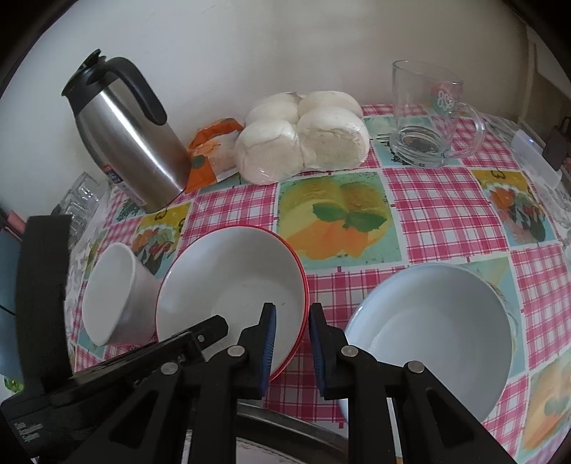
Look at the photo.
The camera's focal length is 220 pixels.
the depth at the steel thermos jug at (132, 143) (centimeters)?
The steel thermos jug at (132, 143) sits about 20.9 cm away.

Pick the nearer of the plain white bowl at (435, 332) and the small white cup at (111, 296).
Pretty sure it's the plain white bowl.

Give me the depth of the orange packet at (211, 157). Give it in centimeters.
It's 25.3 cm away.

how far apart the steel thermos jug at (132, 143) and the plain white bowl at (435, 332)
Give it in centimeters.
Looks like 37.5 cm.

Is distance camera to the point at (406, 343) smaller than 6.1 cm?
Nope.

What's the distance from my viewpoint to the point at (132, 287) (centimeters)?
Looks like 15.5 cm.

